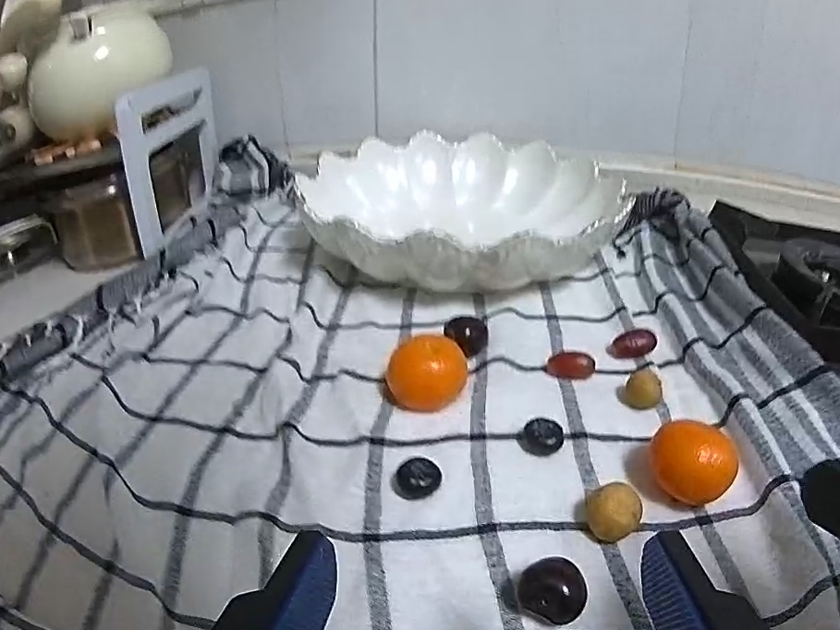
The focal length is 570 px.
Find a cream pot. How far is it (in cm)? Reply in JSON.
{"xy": [96, 70], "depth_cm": 36.1}
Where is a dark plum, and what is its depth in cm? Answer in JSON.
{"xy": [549, 588], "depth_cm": 21.4}
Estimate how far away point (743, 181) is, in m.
0.602
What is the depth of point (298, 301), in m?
0.415
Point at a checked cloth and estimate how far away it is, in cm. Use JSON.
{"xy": [143, 466], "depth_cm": 27.4}
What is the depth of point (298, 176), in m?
0.440
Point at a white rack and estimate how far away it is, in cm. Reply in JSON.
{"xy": [166, 161], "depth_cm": 46.0}
